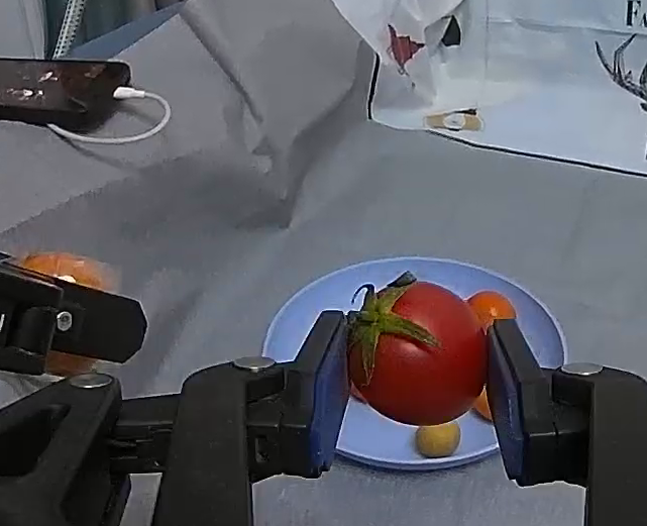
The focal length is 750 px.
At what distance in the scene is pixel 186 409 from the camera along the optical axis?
91 mm

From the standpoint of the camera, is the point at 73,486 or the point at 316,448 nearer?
the point at 73,486

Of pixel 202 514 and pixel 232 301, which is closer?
pixel 202 514

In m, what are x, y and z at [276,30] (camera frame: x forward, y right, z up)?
(0.631, -0.044, 0.198)

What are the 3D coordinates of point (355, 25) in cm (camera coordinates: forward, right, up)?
(72.0, 2.9, 23.3)

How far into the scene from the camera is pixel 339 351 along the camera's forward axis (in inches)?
4.97

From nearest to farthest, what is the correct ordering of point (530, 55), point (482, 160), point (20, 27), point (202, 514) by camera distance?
point (202, 514) < point (482, 160) < point (530, 55) < point (20, 27)

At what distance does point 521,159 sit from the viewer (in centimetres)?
72.8

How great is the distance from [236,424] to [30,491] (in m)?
0.026

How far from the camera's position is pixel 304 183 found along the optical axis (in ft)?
2.225

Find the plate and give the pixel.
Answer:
(297, 327)

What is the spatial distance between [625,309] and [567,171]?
209mm

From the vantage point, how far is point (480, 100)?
2.711ft

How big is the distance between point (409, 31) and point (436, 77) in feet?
0.284

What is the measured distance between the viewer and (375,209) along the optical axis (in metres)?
0.678

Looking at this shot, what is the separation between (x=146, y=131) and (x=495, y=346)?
1.411 ft

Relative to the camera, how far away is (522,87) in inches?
32.71

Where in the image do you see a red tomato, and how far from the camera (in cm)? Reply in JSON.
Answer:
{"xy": [423, 367], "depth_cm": 12.6}

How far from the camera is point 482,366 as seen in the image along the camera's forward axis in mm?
130
